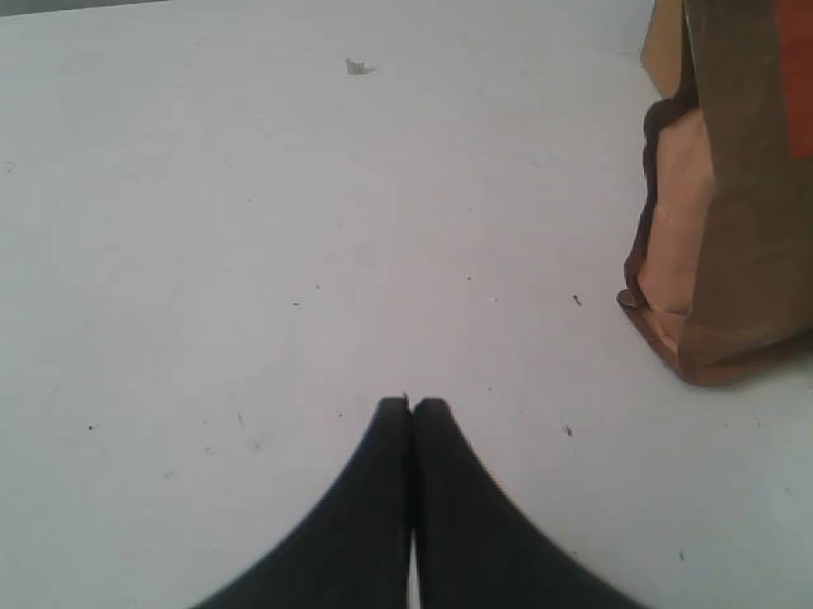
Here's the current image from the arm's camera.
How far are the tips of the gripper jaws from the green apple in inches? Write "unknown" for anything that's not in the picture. unknown
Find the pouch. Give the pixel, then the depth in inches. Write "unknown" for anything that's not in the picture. (731, 189), 8.4 inches
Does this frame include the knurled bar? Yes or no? no
